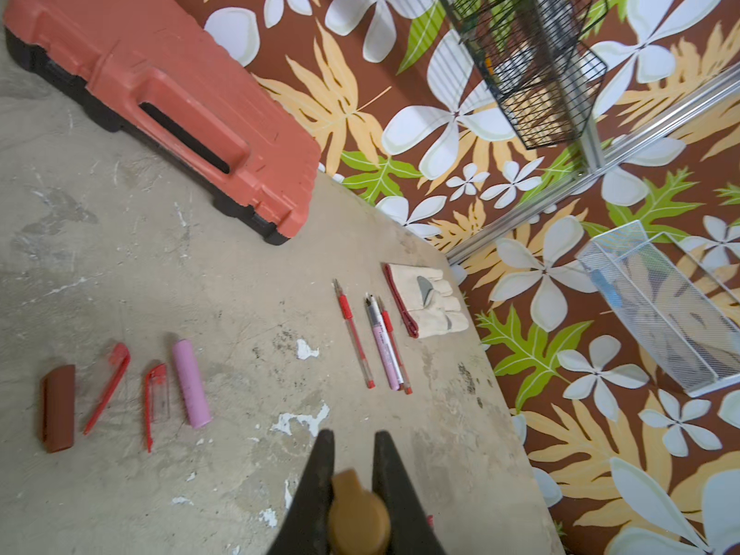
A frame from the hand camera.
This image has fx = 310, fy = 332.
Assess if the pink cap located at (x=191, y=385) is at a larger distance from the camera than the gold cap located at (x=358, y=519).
Yes.

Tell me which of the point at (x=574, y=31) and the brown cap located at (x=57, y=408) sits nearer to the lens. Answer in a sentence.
Looking at the point at (x=574, y=31) and the brown cap located at (x=57, y=408), what sits nearer the lens is the brown cap located at (x=57, y=408).

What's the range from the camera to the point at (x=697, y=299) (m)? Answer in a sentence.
Looking through the camera, the point at (x=697, y=299) is about 0.593 m away.

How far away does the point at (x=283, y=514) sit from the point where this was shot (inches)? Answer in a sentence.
The point at (x=283, y=514) appears at a camera distance of 9.2 in.

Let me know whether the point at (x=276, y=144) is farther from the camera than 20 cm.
Yes.

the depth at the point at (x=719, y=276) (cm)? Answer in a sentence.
The distance from the camera to the point at (x=719, y=276) is 58.5 cm.

